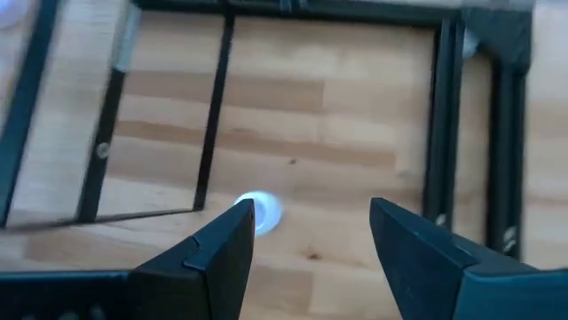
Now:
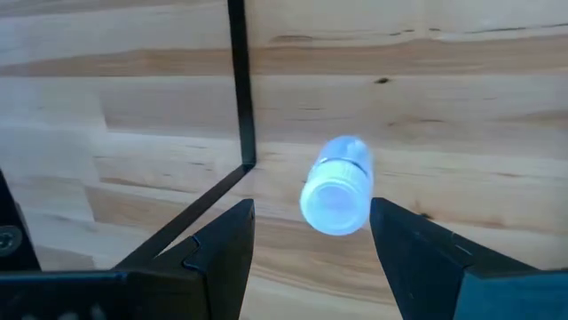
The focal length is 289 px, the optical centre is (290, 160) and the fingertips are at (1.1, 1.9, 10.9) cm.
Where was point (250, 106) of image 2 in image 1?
[209, 167]
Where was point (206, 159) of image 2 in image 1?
[161, 202]
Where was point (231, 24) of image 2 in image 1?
[210, 113]
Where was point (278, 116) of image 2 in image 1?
[225, 177]
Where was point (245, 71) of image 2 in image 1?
[211, 145]
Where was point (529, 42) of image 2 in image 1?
[372, 152]
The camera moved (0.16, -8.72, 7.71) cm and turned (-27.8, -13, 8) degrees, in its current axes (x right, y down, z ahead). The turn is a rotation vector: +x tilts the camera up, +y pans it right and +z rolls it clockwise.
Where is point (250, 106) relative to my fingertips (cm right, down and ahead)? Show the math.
Same point in image 1: (209, 167)
Lens distortion: small
Corrected for the turn = (209, 167) rotated by (27.8, 13, -8) degrees = (264, 27)
Disparity in y = 27 − 106 = -79 px
Pixels from centre = 27 − 160 = -133 px
Depth = (focal length × move down − pixels from centre × move ahead) / disparity = (289 × (-8.72) − (-133) × 7.71) / (-79) = (-2520.08 − (-1025.43)) / (-79) = -1494.65 / (-79) = 18.9 cm
Right of the camera = (x − centre x) × depth / focal length = (250 − 290) × 18.9 / 289 = -2.6 cm
Down from the camera = (y − centre y) × depth / focal length = (106 − 160) × 18.9 / 289 = -3.5 cm
Offset = (right, down, depth) − fingertips = (-2.6, -3.5, 18.9) − (1.1, 1.9, 10.9) = (-3.7, -5.4, 8.0) cm
Between the fingers? no
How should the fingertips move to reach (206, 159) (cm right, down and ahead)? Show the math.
Same point in image 1: (161, 202)
Lens distortion: small
Corrected for the turn = (161, 202) rotated by (27.8, 13, -8) degrees = (228, 72)
Disparity in y = 72 − 159 = -87 px
Pixels from centre = 72 − 160 = -88 px
Depth = (focal length × move down − pixels from centre × move ahead) / disparity = (289 × (-8.72) − (-88) × 7.71) / (-87) = (-2520.08 − (-678.48)) / (-87) = -1841.6 / (-87) = 21.2 cm
Right of the camera = (x − centre x) × depth / focal length = (206 − 290) × 21.2 / 289 = -6.2 cm
Down from the camera = (y − centre y) × depth / focal length = (159 − 160) × 21.2 / 289 = -0.1 cm
Offset = (right, down, depth) − fingertips = (-6.2, -0.1, 21.2) − (1.1, 1.9, 10.9) = (-7.3, -2.0, 10.3) cm
Between the fingers? no
